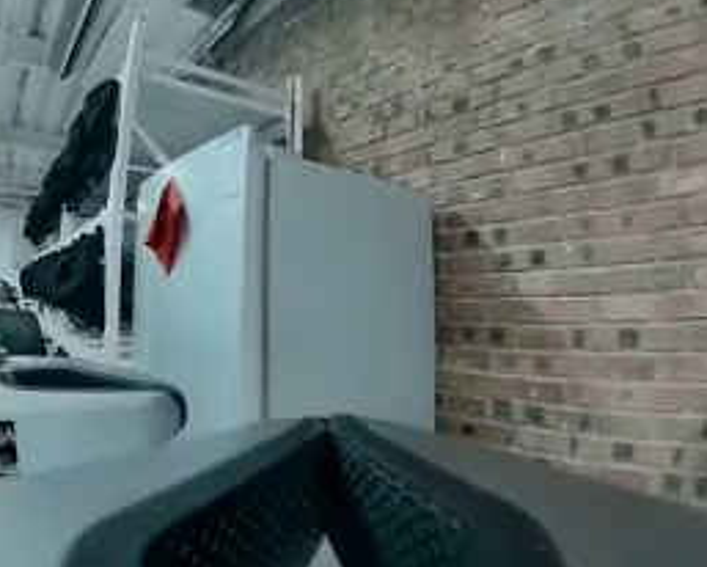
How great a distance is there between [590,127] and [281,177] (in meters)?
0.66

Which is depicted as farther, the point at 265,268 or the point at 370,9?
the point at 370,9

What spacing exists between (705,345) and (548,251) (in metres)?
0.37

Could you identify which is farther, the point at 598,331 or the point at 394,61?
the point at 394,61

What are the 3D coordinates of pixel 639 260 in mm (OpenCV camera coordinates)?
(564, -31, 740)

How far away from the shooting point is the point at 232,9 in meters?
1.58

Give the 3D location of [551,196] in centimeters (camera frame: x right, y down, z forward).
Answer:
(43.9, -18.1, 86.1)

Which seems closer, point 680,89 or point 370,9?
point 680,89

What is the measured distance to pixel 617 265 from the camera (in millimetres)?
771

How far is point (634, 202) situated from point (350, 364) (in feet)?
2.11

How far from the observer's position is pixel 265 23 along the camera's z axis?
1.68m

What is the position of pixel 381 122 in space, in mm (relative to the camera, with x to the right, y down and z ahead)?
(88, -487, 1201)

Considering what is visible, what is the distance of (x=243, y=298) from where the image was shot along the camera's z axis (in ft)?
1.99

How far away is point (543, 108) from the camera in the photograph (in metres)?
0.85

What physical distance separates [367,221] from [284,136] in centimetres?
74.4

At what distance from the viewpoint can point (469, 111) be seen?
990mm

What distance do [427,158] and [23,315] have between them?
1326 millimetres

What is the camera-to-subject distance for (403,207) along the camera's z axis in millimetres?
905

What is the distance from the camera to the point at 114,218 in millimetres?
951

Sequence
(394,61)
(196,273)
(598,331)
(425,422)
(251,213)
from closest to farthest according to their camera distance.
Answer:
(251,213) → (196,273) → (598,331) → (425,422) → (394,61)

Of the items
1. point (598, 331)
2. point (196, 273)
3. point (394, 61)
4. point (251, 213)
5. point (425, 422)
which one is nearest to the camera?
point (251, 213)

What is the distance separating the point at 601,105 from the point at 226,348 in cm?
87.3

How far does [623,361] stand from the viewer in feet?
2.52
